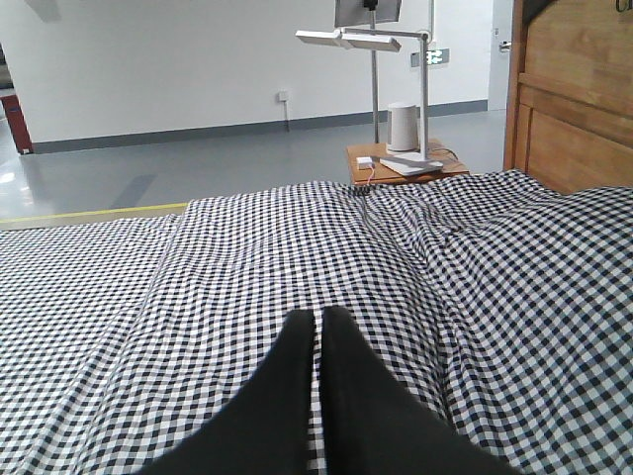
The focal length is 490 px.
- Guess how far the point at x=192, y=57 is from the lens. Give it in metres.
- 4.547 metres.
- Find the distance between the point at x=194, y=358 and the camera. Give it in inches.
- 29.6 inches.
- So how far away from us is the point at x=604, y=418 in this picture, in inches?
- 22.8 inches.
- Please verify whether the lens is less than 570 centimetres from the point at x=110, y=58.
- Yes.
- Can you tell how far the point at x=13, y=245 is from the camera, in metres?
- 1.414 metres.
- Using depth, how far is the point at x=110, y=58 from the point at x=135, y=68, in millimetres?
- 224 millimetres.
